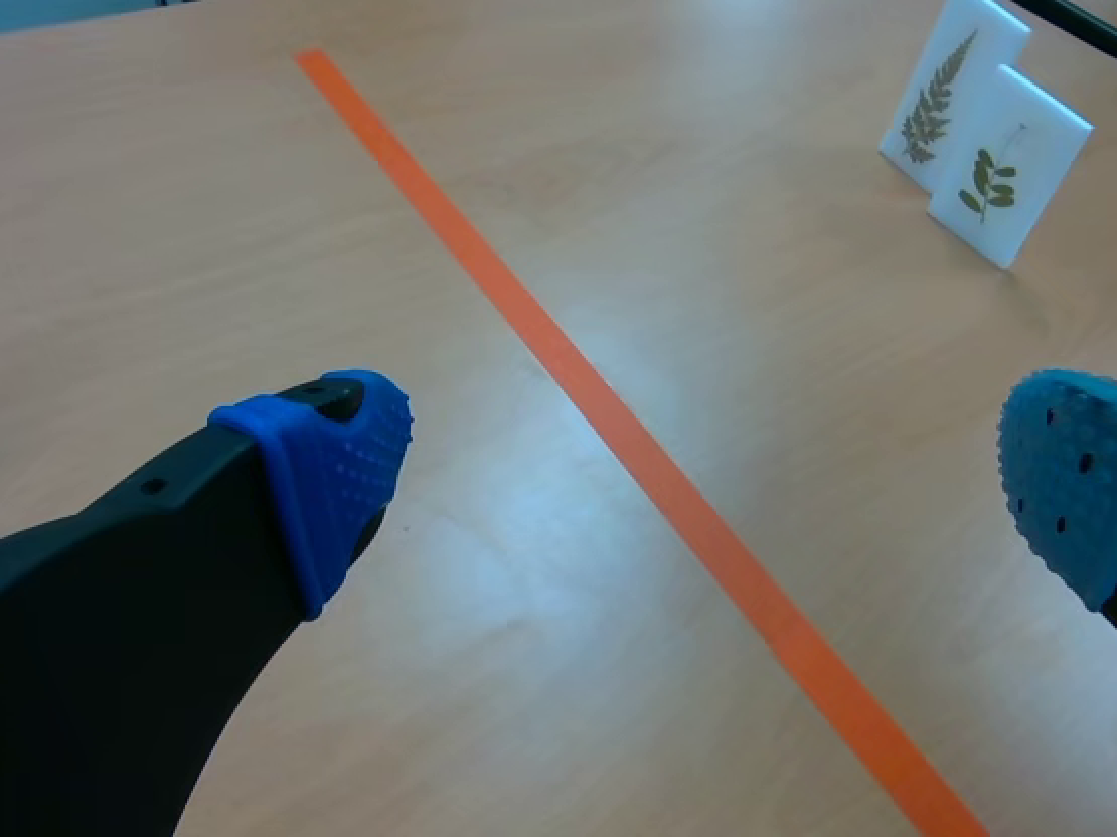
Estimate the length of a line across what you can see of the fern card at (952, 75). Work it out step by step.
Actual size ≈ 10.7 cm
Opposite edges: (897, 164), (997, 4)
Size in the image = √((997 - 897)² + (164 - 4)²) = 189 px
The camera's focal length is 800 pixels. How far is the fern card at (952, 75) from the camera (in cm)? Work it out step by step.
Depth = focal length · actual size / size in the image = 800 · 10.7 / 189 = 45.3 cm
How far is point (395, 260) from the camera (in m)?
0.391
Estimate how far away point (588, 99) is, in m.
0.497
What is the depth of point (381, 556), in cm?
29.7
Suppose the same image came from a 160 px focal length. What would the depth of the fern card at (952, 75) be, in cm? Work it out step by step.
Depth = focal length · actual size / size in the image = 160 · 10.7 / 189 = 9.1 cm
